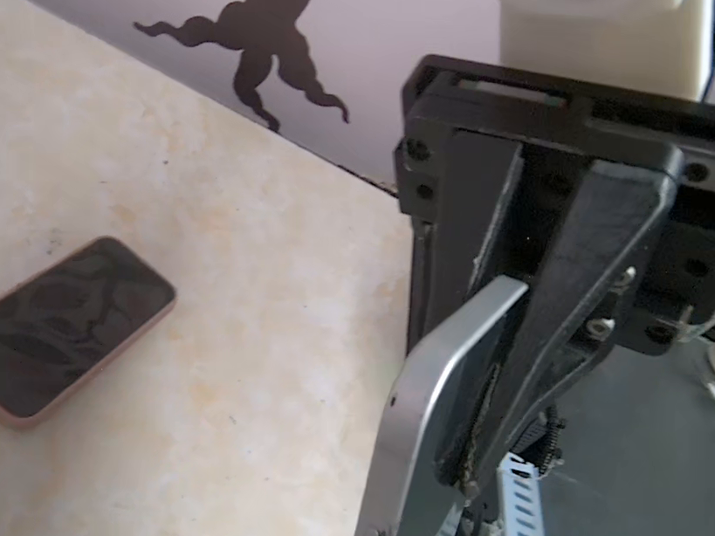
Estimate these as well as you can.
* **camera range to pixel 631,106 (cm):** 16
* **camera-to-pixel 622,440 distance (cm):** 58
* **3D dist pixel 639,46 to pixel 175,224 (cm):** 40
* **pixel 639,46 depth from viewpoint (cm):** 15
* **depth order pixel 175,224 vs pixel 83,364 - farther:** pixel 175,224
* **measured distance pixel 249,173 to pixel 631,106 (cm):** 45
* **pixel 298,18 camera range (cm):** 65
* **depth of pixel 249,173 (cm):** 57
